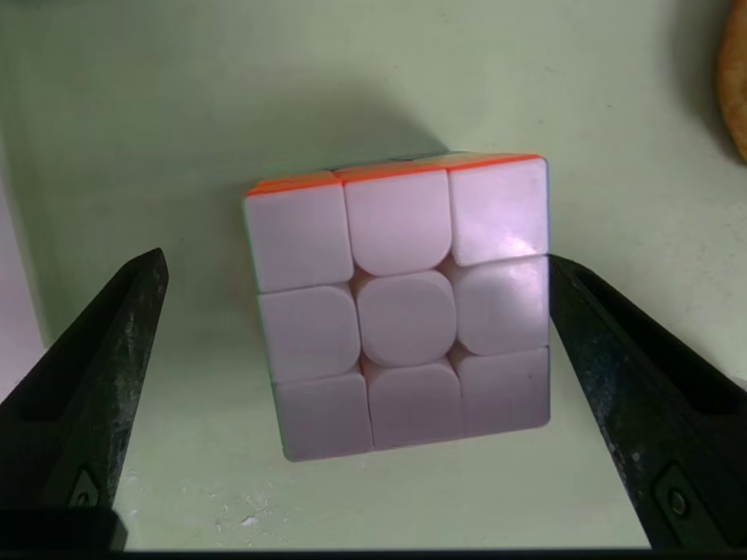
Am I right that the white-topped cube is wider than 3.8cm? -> nope
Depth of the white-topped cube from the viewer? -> approx. 9.5cm
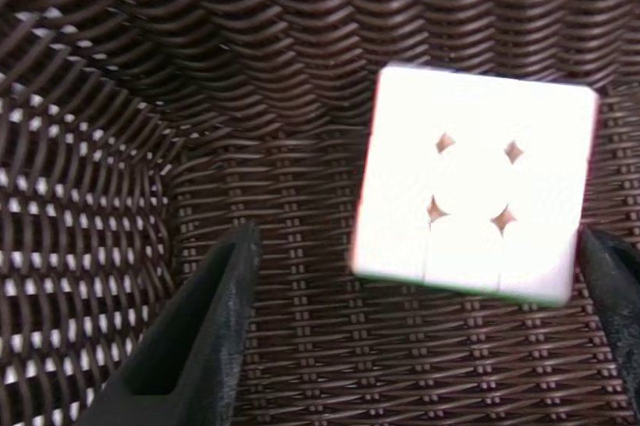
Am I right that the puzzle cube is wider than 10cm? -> nope
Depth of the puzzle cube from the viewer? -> approx. 14.1cm
